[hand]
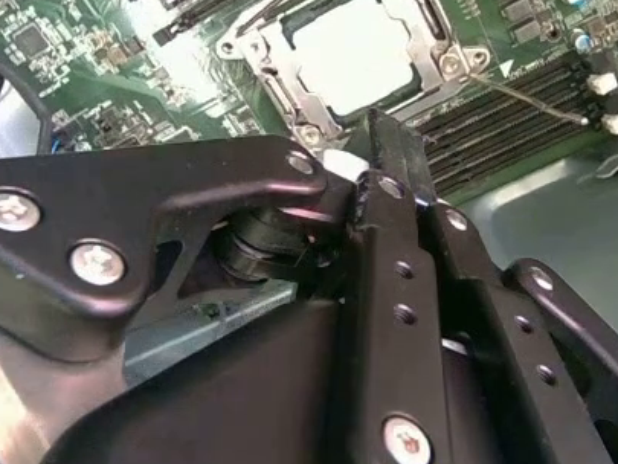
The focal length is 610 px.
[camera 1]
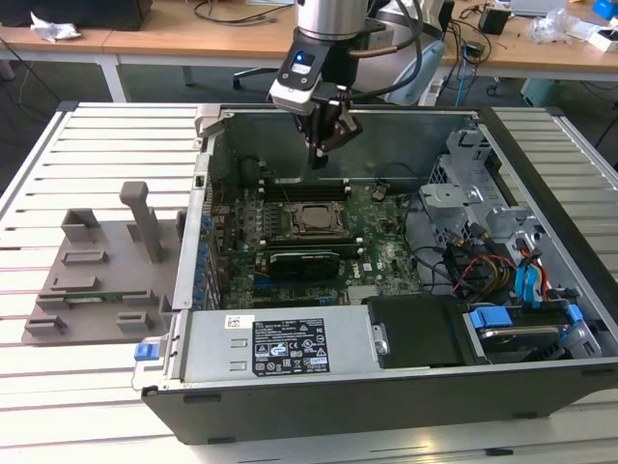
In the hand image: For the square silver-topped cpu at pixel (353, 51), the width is 4.8 cm.
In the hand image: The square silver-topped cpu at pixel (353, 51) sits 25.7 cm from the camera.
